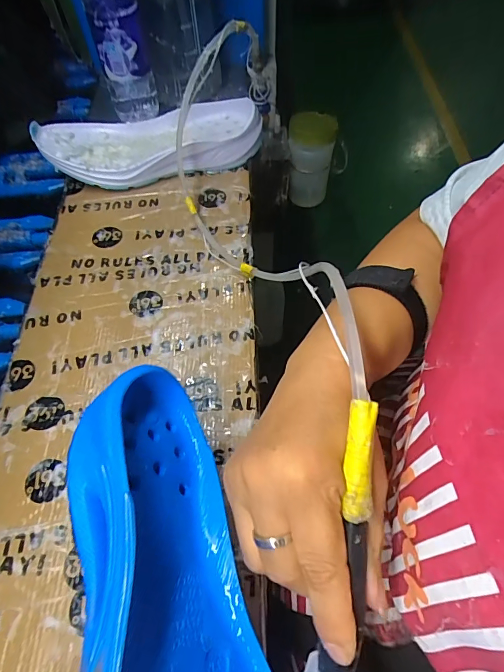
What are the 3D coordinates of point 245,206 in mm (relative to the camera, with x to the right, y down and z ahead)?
(-9, -159, 491)

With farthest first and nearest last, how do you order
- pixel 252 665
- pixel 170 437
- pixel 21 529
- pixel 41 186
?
pixel 41 186 → pixel 21 529 → pixel 170 437 → pixel 252 665

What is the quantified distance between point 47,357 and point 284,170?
480 millimetres

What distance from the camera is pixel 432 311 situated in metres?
0.270

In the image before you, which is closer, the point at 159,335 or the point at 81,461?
the point at 81,461

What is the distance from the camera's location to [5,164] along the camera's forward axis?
59.6 centimetres

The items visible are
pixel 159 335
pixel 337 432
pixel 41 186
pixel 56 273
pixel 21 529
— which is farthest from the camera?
pixel 41 186

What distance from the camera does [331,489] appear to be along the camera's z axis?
0.162 meters

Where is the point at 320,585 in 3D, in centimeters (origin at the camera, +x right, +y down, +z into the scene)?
(2.7, 10.0, 16.1)

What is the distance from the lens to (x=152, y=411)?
0.266 m

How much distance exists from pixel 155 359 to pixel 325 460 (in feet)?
0.813

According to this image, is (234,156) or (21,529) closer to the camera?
(21,529)

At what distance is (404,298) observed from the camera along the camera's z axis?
25.9cm

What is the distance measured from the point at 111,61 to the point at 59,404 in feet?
1.414

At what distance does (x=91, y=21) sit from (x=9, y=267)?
1.013 ft

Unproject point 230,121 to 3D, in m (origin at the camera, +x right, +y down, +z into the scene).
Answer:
(-0.029, -0.286, 0.532)

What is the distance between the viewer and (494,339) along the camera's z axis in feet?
0.537

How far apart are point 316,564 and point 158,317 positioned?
11.64 inches

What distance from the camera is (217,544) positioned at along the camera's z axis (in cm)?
22.6

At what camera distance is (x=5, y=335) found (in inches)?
17.61

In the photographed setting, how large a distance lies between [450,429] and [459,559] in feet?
0.168

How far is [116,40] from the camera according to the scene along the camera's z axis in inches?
19.00

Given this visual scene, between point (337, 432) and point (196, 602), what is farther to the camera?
point (196, 602)
